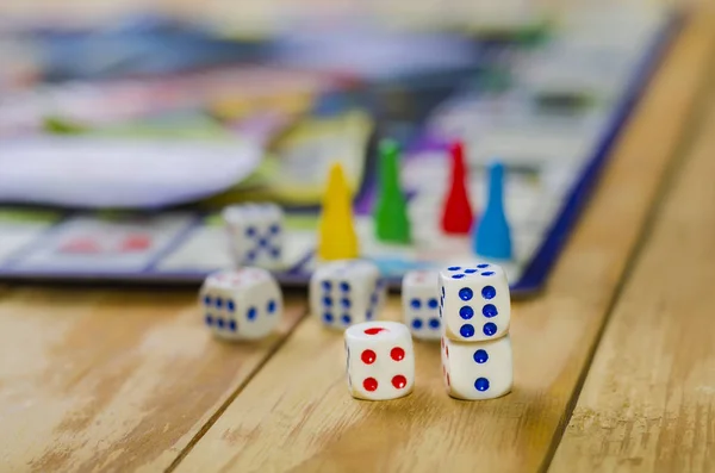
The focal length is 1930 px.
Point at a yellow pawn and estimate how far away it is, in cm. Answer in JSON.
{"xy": [337, 219], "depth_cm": 47.2}
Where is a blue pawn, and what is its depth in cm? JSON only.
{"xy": [493, 221], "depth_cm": 46.7}
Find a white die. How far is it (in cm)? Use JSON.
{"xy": [241, 303], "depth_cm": 42.7}
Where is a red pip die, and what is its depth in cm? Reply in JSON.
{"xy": [379, 360], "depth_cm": 39.3}
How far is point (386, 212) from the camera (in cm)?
48.6
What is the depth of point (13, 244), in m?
0.493
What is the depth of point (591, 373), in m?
0.402
